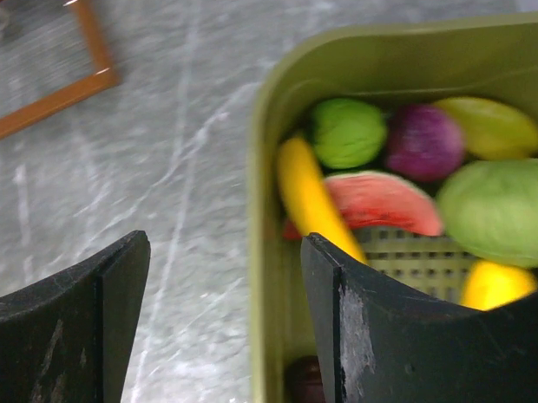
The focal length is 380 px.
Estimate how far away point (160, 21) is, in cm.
45.7
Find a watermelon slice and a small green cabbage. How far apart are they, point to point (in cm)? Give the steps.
Watermelon slice: pixel (378, 199), depth ≈ 34.7 cm
Small green cabbage: pixel (511, 203), depth ≈ 27.8 cm
Offset across the image ≈ 7.4 cm
Depth offset = 34.7 - 27.8 = 6.9 cm
Distance = √(offset across the image² + depth offset²) = √(7.4² + 6.9²) = 10.1 cm
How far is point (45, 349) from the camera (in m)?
0.071
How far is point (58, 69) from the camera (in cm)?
46.7
